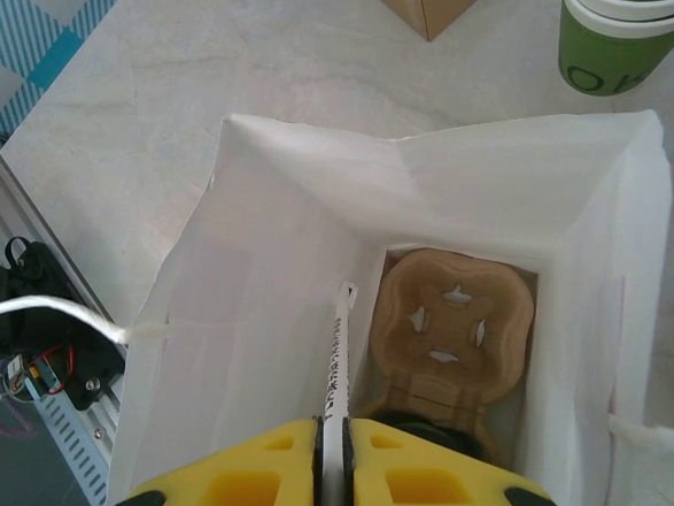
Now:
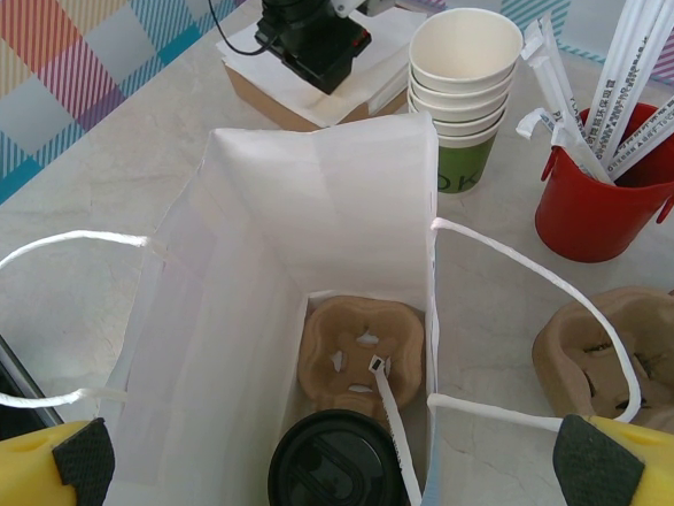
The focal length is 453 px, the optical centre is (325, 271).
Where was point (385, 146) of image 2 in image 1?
[540, 157]
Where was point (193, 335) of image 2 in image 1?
[224, 397]
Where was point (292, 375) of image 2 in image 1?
[362, 347]
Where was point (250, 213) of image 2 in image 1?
[303, 198]
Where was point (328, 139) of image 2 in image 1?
[431, 144]
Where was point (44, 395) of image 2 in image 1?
[111, 316]
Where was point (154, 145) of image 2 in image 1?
[200, 12]
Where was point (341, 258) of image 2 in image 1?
[433, 234]
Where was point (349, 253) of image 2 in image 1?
[446, 233]
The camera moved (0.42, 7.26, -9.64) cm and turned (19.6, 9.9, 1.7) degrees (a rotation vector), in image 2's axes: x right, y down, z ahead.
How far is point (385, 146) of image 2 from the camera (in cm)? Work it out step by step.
Match in image 1: (540, 157)
Lens distortion: small
Corrected for the turn = (540, 157) rotated by (-19.6, -9.9, -1.7) degrees = (445, 312)
Disparity in y = 312 - 146 = 166 px
Pixels from centre = 312 - 271 = 41 px
Depth = (focal length * move down - pixels from centre * move ahead) / disparity = (453 * 7.26 - 41 * (-9.64)) / 166 = (3288.78 - (-395.24)) / 166 = 3684.02 / 166 = 22.2 cm
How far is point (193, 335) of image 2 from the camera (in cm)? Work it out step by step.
Match in image 1: (224, 397)
Lens distortion: small
Corrected for the turn = (224, 397) rotated by (-19.6, -9.9, -1.7) degrees = (116, 611)
Disparity in y = 611 - 335 = 276 px
Pixels from centre = 611 - 271 = 340 px
Depth = (focal length * move down - pixels from centre * move ahead) / disparity = (453 * 7.26 - 340 * (-9.64)) / 276 = (3288.78 - (-3277.6)) / 276 = 6566.38 / 276 = 23.8 cm
